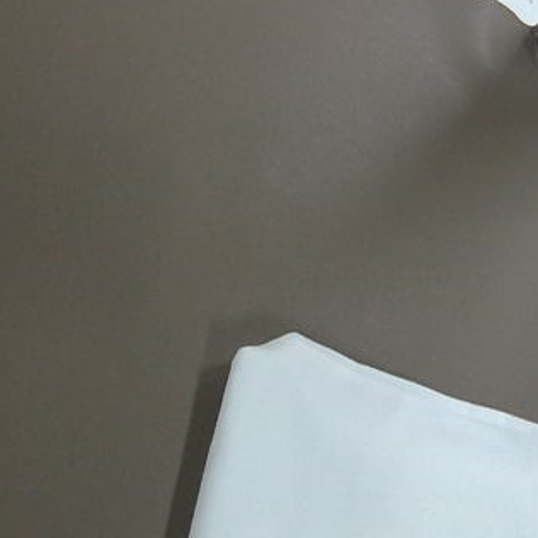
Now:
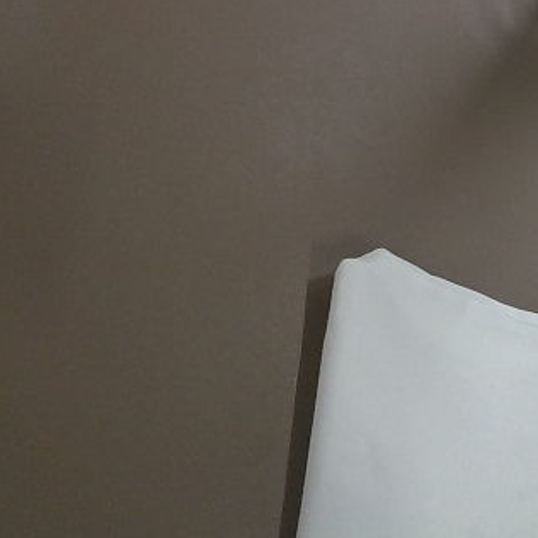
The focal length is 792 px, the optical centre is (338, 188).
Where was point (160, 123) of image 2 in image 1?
[30, 176]
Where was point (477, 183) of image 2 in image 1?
[430, 250]
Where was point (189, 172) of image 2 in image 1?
[60, 236]
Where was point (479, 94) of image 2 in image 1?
[441, 145]
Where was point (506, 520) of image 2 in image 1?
out of view
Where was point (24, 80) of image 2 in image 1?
out of view
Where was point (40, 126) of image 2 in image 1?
out of view
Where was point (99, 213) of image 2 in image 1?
out of view
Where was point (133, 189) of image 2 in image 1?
out of view
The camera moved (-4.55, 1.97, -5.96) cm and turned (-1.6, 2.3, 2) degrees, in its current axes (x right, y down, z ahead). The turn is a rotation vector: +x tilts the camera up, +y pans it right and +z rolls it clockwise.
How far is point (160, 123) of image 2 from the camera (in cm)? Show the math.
Same point in image 1: (30, 176)
Lens distortion: small
Corrected for the turn = (30, 176) rotated by (1.6, -2.3, -2) degrees = (-8, 165)
Disparity in x = -8 − 160 = -168 px
Pixels from centre = -8 − 338 = -346 px
Depth = (focal length × move right − pixels from centre × move ahead) / disparity = (792 × (-4.55) − (-346) × (-5.96)) / (-168) = (-3603.6 − 2062.16) / (-168) = -5665.76 / (-168) = 33.7 cm
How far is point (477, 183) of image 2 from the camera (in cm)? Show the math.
Same point in image 1: (430, 250)
Lens distortion: small
Corrected for the turn = (430, 250) rotated by (1.6, -2.3, -2) degrees = (399, 225)
Disparity in x = 399 − 477 = -78 px
Pixels from centre = 399 − 338 = 61 px
Depth = (focal length × move right − pixels from centre × move ahead) / disparity = (792 × (-4.55) − 61 × (-5.96)) / (-78) = (-3603.6 − (-363.56)) / (-78) = -3240.04 / (-78) = 41.5 cm
